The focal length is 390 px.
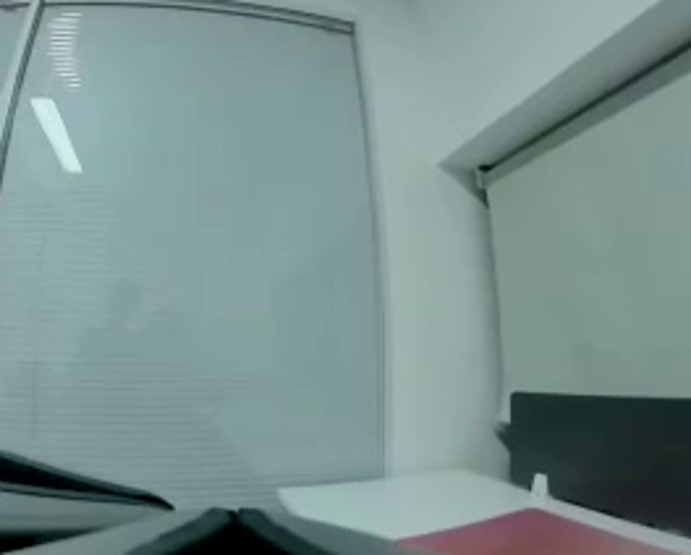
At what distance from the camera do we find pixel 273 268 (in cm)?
113.7

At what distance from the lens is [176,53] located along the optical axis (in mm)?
1166

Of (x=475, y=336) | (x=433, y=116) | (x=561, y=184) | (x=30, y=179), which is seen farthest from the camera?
(x=433, y=116)

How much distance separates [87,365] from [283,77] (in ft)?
3.726

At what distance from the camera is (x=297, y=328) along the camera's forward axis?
1128 mm

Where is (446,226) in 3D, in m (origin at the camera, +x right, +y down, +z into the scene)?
(0.348, -0.175, 1.405)

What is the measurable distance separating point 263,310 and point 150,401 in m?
0.402

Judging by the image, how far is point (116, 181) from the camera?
99.4cm

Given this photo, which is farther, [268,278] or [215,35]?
[215,35]

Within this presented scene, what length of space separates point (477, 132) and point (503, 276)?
471 mm

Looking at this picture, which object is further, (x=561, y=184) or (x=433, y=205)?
(x=433, y=205)

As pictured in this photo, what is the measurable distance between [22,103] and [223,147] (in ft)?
2.198

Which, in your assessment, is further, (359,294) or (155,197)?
(359,294)

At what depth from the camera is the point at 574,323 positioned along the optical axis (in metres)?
1.094

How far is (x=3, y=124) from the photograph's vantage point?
868 millimetres

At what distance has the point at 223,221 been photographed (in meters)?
1.104

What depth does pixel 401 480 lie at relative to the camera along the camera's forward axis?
1.094m

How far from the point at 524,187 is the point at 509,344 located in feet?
1.647

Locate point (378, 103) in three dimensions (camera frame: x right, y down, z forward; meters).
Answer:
(0.135, -0.626, 1.420)

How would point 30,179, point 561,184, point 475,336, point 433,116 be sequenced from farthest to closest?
point 433,116, point 475,336, point 561,184, point 30,179

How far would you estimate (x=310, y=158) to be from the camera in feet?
4.186

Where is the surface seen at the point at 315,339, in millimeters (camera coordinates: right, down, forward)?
(-84, 178, 1146)

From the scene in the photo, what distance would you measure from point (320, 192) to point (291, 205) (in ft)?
0.366
